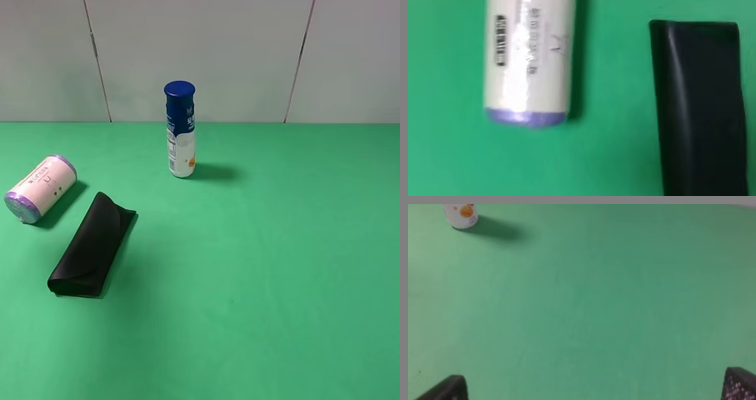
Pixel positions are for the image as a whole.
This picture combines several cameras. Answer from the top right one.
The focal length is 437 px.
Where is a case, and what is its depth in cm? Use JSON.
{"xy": [699, 122], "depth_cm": 30.9}
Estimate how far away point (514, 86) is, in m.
0.289
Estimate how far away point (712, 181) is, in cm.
31.9
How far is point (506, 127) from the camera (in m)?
0.350
